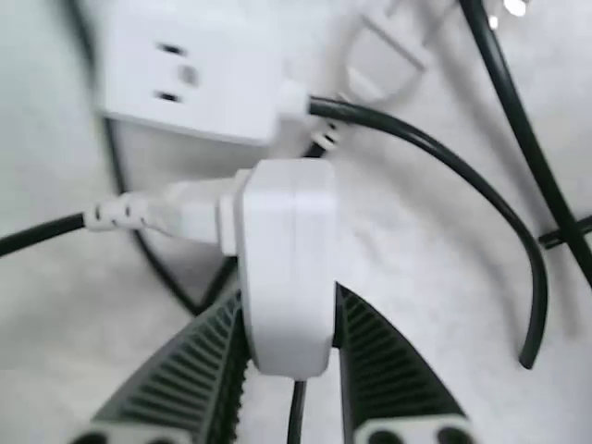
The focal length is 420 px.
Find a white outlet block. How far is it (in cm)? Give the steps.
Position in the image: (183, 69)
Opposite edges: (99, 51), (282, 85)
Size in the image = sqrt((282 - 99)^2 + (85 - 51)^2) = 186 px
Physical size: about 5.2 cm
Distance = focal length * physical size / size in the image = 420 * 5.2 / 186 = 11.7 cm
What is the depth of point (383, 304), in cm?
15.0
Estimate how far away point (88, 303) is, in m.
0.161
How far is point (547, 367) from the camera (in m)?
0.150
